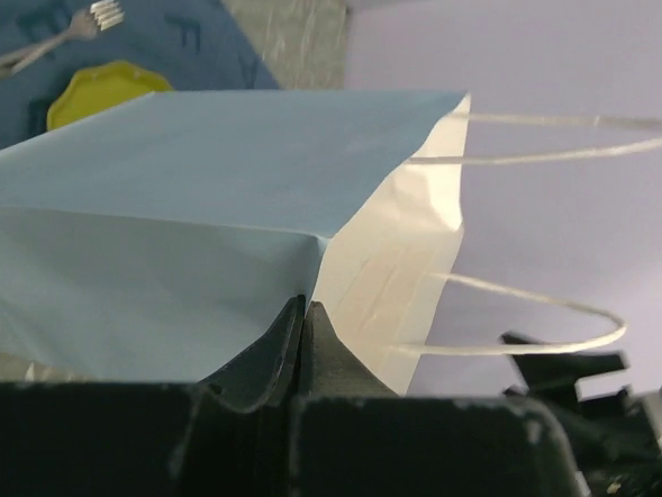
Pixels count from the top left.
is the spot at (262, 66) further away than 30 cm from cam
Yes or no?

yes

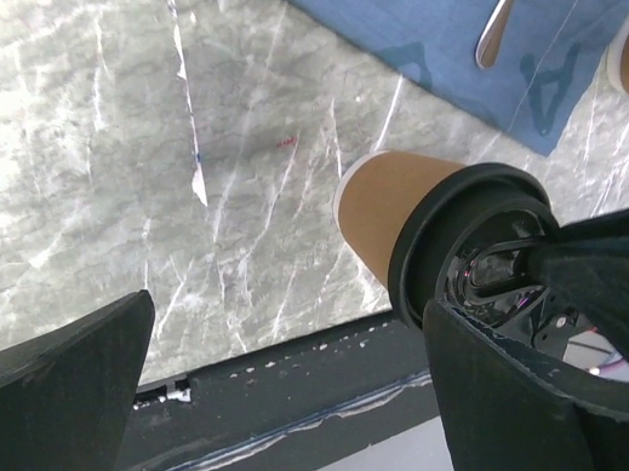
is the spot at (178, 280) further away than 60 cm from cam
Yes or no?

no

